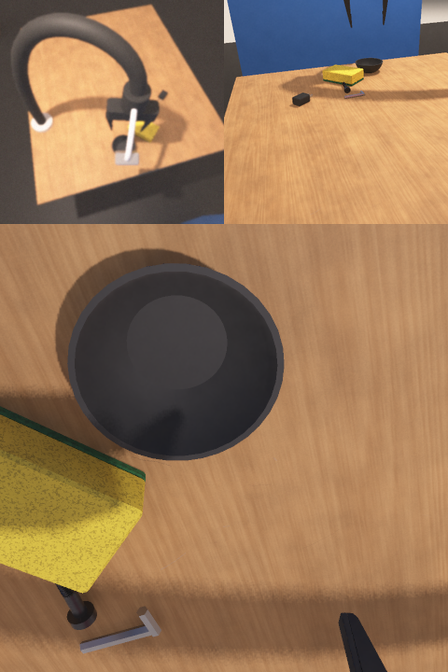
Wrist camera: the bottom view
How far does the hand have to reach forward to get level with the sponge? Roughly 0.12 m ahead of the tips.
How far from the tips of my gripper is the hex key? 0.26 m in a straight line.
How far ahead of the fingertips is the bowl, measured along the gripper's pointing direction? 0.15 m in the pointing direction.
Does the sponge sit on the left-hand side of the gripper in this picture? Yep.
